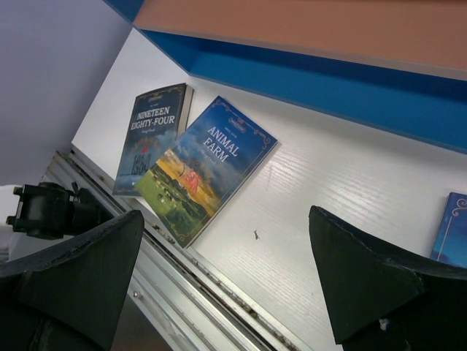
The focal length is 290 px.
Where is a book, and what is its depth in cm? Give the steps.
Position in the image: (193, 179)
Endpoints: (159, 218), (247, 117)
Apparent size = sqrt((247 - 159)**2 + (218 - 117)**2) = 134 px
True size ~ 20.5 cm
Depth = focal length * true size / apparent size = 290 * 20.5 / 134 = 44.4 cm
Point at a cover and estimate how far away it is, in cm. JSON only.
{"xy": [449, 248], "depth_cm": 25.5}
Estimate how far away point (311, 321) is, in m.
0.321
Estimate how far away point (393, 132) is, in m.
0.326
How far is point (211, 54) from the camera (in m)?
0.511
